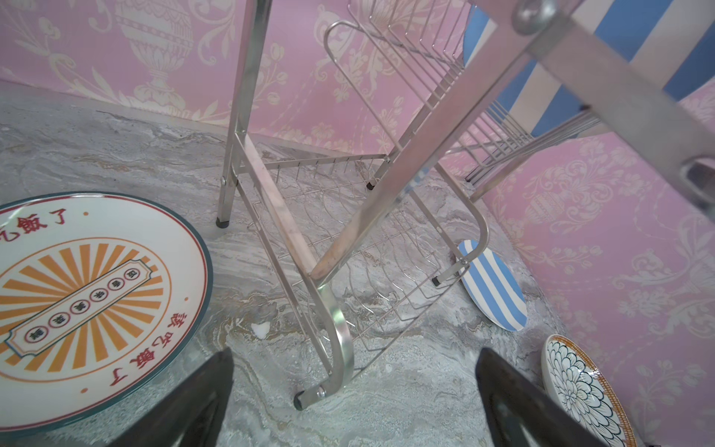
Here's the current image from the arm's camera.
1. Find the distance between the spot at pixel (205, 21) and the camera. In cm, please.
Maybe 34.1 centimeters.
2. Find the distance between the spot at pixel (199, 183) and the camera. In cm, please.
Maybe 35.8 centimeters.
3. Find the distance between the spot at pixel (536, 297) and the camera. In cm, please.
Maybe 64.6 centimeters.
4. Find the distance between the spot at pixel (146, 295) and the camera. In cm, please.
Maybe 25.3 centimeters.
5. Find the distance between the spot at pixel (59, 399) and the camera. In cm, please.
Maybe 18.7 centimeters.
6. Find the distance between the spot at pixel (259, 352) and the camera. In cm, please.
Maybe 27.9 centimeters.
